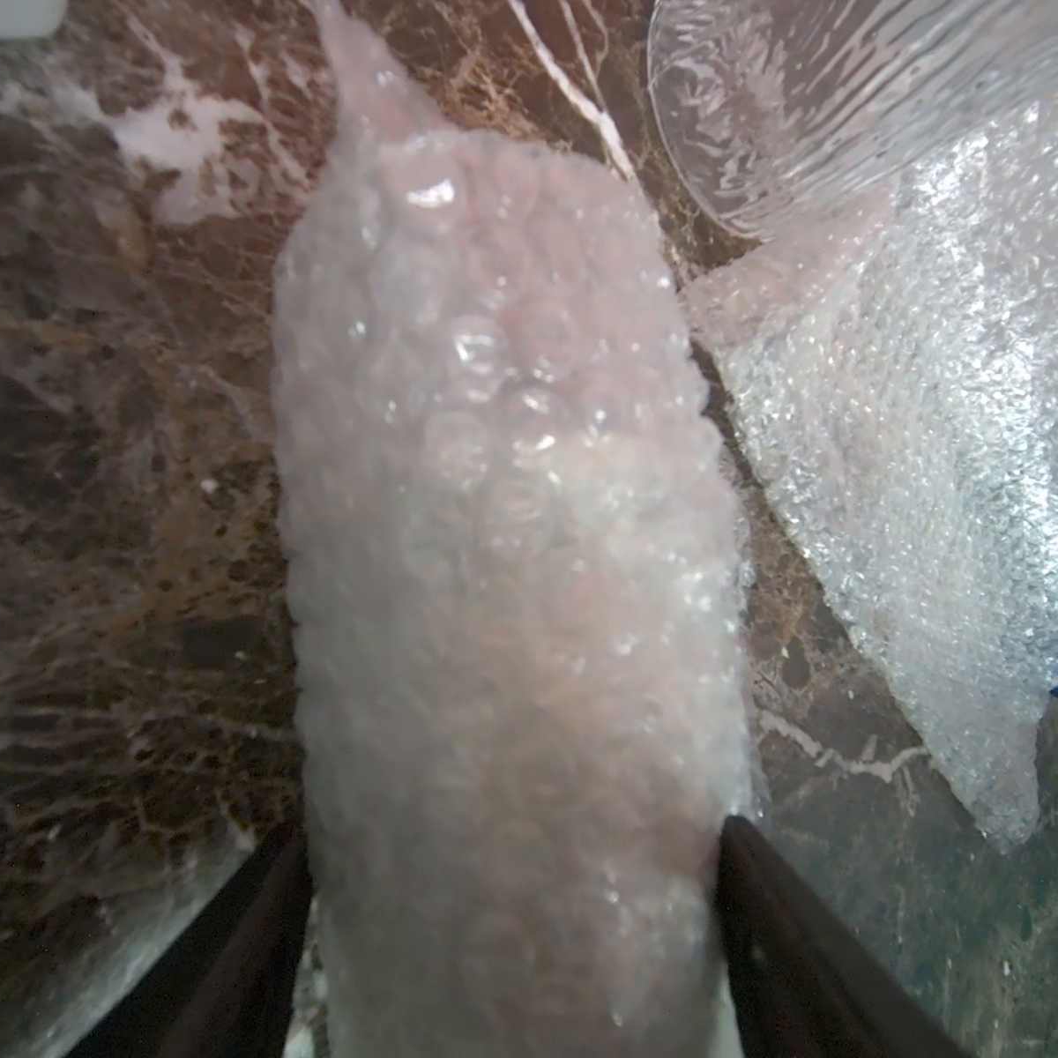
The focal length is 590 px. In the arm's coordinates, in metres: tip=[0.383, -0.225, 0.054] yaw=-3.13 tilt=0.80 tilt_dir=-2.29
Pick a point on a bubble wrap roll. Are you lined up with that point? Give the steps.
Bubble wrap roll: pixel (513, 512)
Where the gripper would land, going straight down: (507, 848)
Error right in the image ≈ -0.013 m
Error up in the image ≈ 0.048 m
Image right, in the arm's axes = (cos(yaw), sin(yaw)) = (cos(-3.13), sin(-3.13)) = (-1.000, -0.012)
Image up, in the arm's axes = (-sin(yaw), cos(yaw)) = (0.012, -1.000)
Move = error right × image right + error up × image up = -0.013 × (-1.000, -0.012) + 0.048 × (0.012, -1.000) = (0.014, -0.048) m
New position = tip + move = (0.383, -0.225) + (0.014, -0.048) = (0.397, -0.273) m
Length of the move = √(0.014² + (-0.048)²) = 0.050 m
Lined up (within 0.02 m)? 0.050 ≥ 0.02, so no
